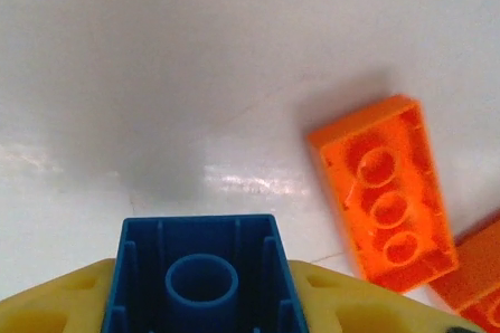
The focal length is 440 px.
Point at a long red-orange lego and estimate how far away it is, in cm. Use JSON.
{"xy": [373, 154], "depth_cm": 12.9}
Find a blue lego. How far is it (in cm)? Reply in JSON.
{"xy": [204, 314], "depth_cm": 7.8}
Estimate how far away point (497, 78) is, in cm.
13.9
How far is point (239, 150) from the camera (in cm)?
13.2
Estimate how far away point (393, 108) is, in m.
0.124
